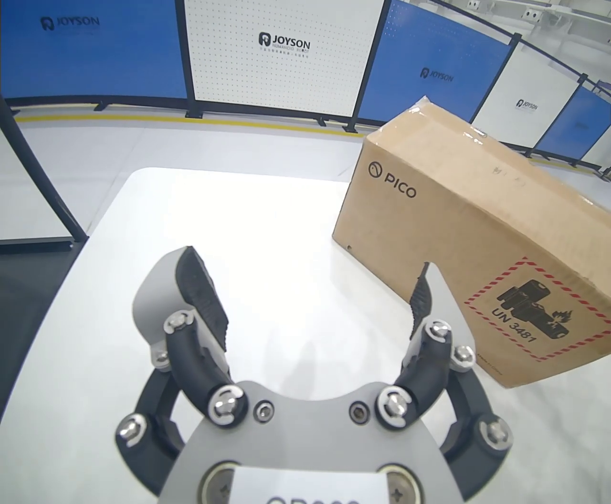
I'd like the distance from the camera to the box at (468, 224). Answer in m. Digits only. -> 0.21
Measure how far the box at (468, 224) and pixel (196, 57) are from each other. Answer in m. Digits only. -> 2.29
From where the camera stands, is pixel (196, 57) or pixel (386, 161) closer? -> pixel (386, 161)
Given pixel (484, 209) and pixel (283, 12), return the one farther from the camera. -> pixel (283, 12)
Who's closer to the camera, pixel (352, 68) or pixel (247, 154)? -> pixel (247, 154)
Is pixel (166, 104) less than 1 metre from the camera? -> no
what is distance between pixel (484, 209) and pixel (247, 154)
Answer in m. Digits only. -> 1.76
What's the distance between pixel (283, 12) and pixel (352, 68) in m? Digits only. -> 0.70
